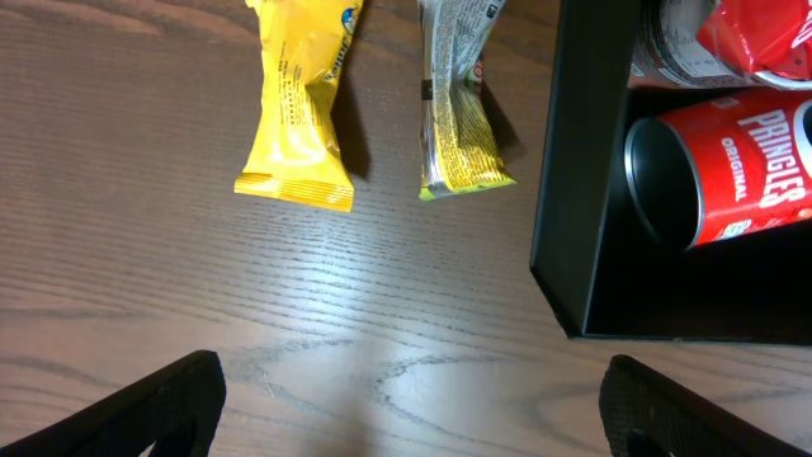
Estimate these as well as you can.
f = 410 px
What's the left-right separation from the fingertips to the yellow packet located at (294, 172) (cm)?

left 6.0

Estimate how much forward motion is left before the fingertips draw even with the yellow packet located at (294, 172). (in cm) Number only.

13.6

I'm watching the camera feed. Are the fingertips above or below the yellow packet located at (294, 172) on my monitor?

below

